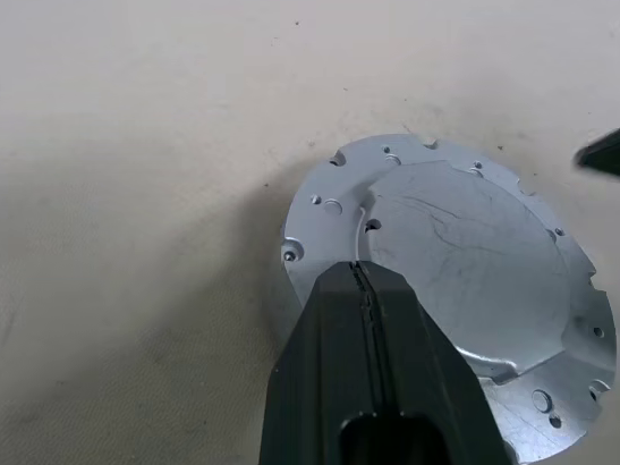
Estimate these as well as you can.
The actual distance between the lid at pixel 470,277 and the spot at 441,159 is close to four centimetres.
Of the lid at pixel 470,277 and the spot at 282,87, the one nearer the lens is the lid at pixel 470,277.
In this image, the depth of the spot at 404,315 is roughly seven centimetres.
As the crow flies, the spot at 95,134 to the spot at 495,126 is seventeen centimetres.
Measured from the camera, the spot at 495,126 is twenty centimetres away.
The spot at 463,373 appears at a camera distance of six centimetres.
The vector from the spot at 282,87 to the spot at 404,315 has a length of thirteen centimetres.
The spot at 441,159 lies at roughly thirteen centimetres from the camera.
